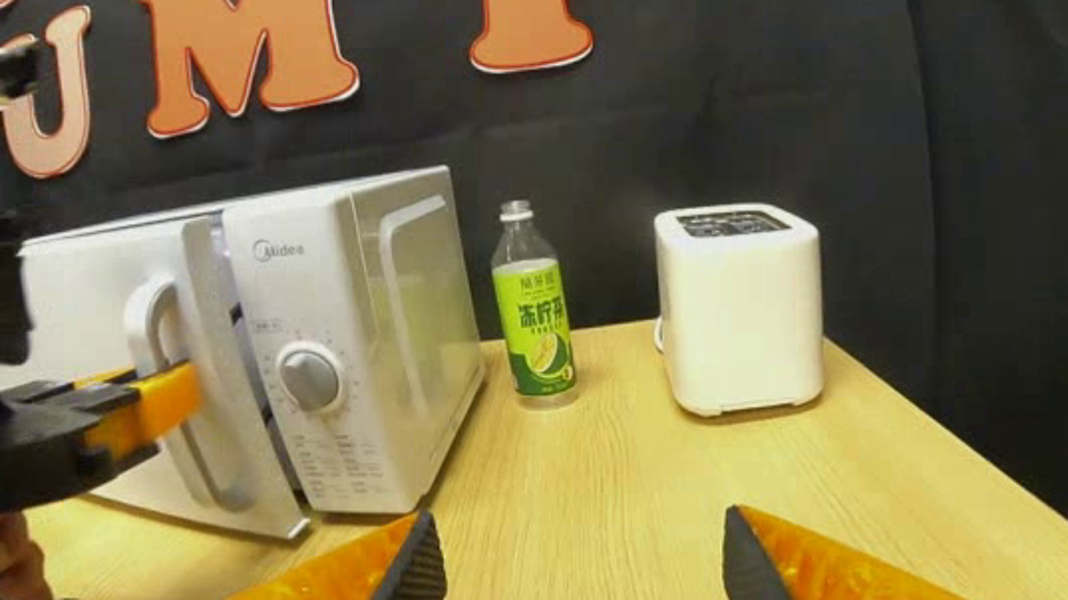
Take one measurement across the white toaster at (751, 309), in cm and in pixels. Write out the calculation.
Physical size ≈ 12.4 cm
Edges: (661, 314), (822, 306)
Size in pixels = √((822 − 661)² + (314 − 306)²) = 161 px
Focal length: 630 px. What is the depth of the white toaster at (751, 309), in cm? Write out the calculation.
Depth = focal length × physical size ÷ size in pixels = 630 × 12.4 ÷ 161 = 48.5 cm
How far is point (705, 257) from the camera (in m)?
0.454
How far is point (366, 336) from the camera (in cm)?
35.6
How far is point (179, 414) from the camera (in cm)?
27.0
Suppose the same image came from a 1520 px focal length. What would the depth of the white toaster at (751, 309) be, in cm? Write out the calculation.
Depth = focal length × physical size ÷ size in pixels = 1520 × 12.4 ÷ 161 = 117.1 cm
